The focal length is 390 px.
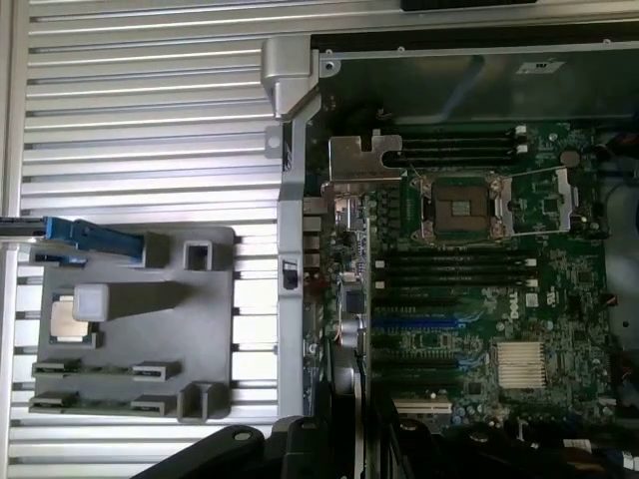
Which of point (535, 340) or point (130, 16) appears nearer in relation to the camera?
point (535, 340)

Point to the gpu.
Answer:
(356, 298)

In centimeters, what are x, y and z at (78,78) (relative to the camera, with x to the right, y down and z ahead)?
(-29.0, -20.1, 47.0)

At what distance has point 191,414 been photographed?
1.272ft

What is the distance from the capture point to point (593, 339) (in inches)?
15.37

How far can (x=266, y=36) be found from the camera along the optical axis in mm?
453

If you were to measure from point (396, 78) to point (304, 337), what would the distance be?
0.22 m

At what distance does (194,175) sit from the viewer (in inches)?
17.52

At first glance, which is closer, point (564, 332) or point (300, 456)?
point (300, 456)

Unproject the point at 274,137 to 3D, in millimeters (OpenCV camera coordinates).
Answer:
(-32, -78, 287)

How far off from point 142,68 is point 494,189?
1.391ft

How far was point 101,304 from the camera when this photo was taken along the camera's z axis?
291 mm

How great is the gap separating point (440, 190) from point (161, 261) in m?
0.31

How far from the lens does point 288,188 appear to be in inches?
10.86

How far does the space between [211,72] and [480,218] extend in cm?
34.4

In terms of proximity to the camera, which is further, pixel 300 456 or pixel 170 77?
pixel 170 77

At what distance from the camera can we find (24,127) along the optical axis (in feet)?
1.54

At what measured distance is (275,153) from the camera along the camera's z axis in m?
0.29
